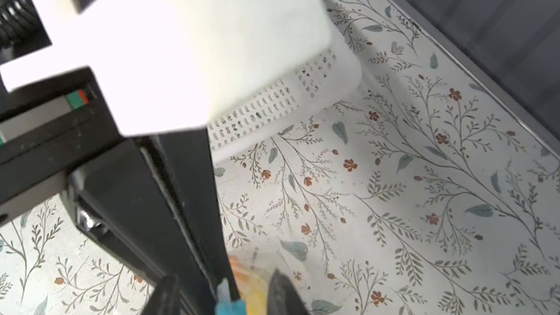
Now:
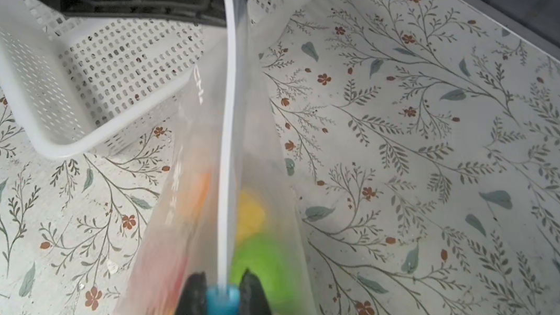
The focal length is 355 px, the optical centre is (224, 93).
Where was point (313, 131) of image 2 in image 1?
[331, 219]
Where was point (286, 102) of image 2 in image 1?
[308, 182]
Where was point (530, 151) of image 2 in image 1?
[553, 289]
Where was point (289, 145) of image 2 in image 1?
[305, 228]
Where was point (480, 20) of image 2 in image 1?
[520, 132]
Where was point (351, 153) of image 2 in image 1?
[365, 251]
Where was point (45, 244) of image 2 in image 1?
[59, 279]
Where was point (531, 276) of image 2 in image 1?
out of view
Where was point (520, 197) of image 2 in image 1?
out of view
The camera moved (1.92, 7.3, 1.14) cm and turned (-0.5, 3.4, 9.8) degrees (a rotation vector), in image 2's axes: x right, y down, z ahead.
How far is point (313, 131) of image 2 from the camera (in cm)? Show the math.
Match in image 1: (331, 219)
Lens distortion: small, but non-square pixels can throw off triangulation
Depth ≈ 42.5 cm
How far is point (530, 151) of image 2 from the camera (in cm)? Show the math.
Match in image 1: (553, 289)
Lens distortion: small, but non-square pixels can throw off triangulation
Depth ≈ 39.3 cm
